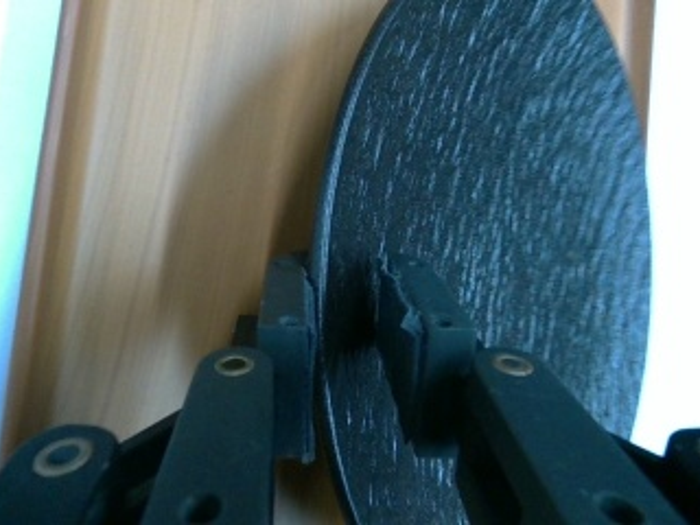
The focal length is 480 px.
the spot at 449,160 farther than the spot at 394,329 by:
5 cm
camera distance the spot at 613,298 minus the spot at 377,259:
10 cm
the spot at 394,329 distance from the spot at 423,154:
6 cm
the spot at 423,154 or the spot at 329,206 farther away:
the spot at 423,154
